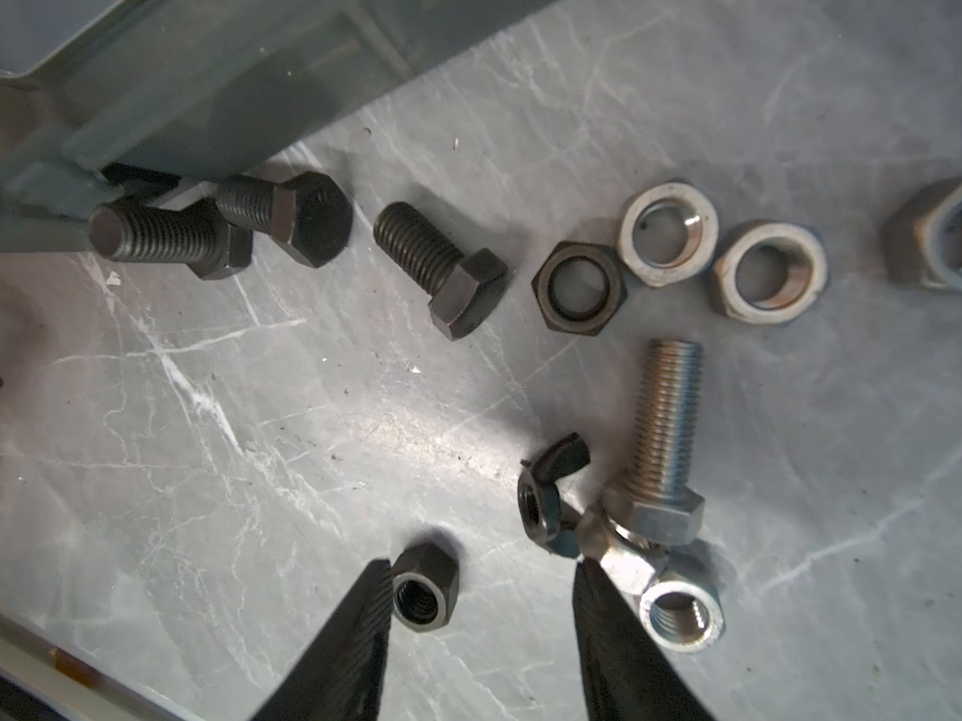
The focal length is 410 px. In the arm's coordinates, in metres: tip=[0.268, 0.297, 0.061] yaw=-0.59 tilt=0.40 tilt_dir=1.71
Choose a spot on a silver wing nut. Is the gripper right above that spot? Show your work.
Silver wing nut: at (537, 506)
Going straight down, the gripper lands at: (513, 487)
Gap right in the image ≈ 0.009 m
Gap up in the image ≈ -0.002 m
Image right, in the arm's axes = (cos(yaw), sin(yaw)) = (cos(-0.59), sin(-0.59)) = (0.831, -0.556)
Image up, in the arm's axes = (-sin(yaw), cos(yaw)) = (0.556, 0.831)
Move = gap right * image right + gap up * image up = 0.009 * (0.831, -0.556) + (-0.002) * (0.556, 0.831) = (0.006, -0.007) m
Goal = tip + move = (0.268, 0.297) + (0.006, -0.007) = (0.274, 0.290) m
Length of the move = sqrt(0.006^2 + (-0.007)^2) = 0.009 m
Lined up (within 0.02 m)? 0.009 < 0.02, so yes
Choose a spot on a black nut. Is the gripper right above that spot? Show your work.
Black nut: at (424, 589)
Going straight down, the gripper lands at: (513, 487)
Gap right in the image ≈ -0.033 m
Gap up in the image ≈ -0.043 m
Image right, in the arm's axes = (cos(yaw), sin(yaw)) = (cos(-0.59), sin(-0.59)) = (0.831, -0.556)
Image up, in the arm's axes = (-sin(yaw), cos(yaw)) = (0.556, 0.831)
Move = gap right * image right + gap up * image up = -0.033 * (0.831, -0.556) + (-0.043) * (0.556, 0.831) = (-0.051, -0.017) m
Goal = tip + move = (0.268, 0.297) + (-0.051, -0.017) = (0.217, 0.280) m
Length of the move = sqrt((-0.051)^2 + (-0.017)^2) = 0.054 m
Lined up (within 0.02 m)? 0.054 >= 0.02, so no
